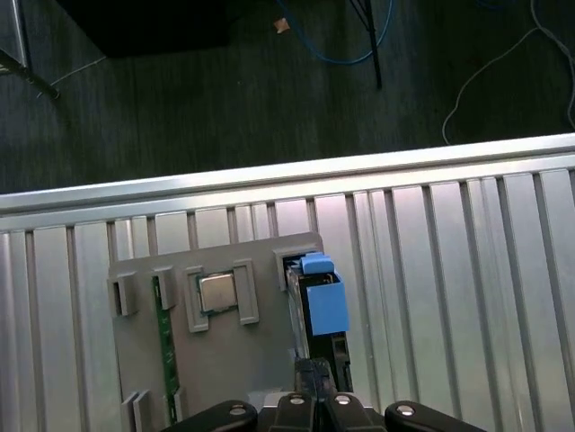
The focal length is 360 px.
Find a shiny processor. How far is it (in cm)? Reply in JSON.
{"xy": [216, 291], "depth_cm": 32.7}
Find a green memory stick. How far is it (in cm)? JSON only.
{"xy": [163, 333], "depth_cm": 31.3}
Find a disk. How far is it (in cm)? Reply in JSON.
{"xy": [322, 301], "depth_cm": 19.1}
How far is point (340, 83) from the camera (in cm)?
119.3
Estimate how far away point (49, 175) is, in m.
1.12
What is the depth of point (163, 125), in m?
1.15
